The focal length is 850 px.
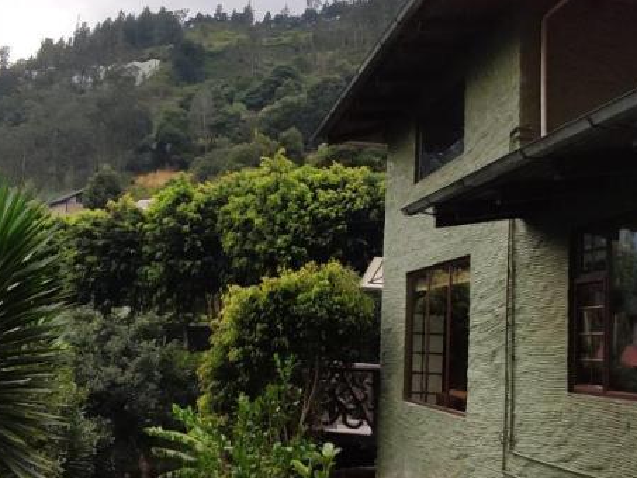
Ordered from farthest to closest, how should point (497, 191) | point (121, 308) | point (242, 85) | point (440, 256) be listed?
point (242, 85)
point (121, 308)
point (440, 256)
point (497, 191)

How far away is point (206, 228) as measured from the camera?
1786 centimetres

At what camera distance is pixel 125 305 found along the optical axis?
18.9 metres

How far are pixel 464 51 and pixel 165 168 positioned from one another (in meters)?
43.2

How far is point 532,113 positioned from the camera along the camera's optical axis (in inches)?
311

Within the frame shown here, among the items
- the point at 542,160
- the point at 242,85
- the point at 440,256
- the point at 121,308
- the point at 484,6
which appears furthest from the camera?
the point at 242,85

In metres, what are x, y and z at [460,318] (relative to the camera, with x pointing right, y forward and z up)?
(1.62, 9.74, -0.92)

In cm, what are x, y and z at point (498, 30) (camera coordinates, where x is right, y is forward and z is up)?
(181, 876, 211)

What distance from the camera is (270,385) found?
9755 millimetres

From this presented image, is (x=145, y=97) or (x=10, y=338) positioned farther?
(x=145, y=97)

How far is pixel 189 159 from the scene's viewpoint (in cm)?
5119

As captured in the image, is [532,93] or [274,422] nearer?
[532,93]

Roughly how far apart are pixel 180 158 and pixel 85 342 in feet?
126

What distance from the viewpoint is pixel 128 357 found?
14.3 m

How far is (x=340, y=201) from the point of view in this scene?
15.9 meters

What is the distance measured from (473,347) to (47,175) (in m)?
53.1

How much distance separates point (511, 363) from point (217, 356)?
193 inches

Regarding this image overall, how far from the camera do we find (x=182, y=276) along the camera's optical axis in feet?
59.2

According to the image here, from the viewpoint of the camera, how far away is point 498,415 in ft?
26.8

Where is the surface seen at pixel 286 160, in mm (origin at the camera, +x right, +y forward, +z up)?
(-683, 17282, 1574)

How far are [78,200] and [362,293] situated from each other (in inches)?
1373

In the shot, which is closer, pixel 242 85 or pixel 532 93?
pixel 532 93

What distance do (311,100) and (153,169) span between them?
1122cm
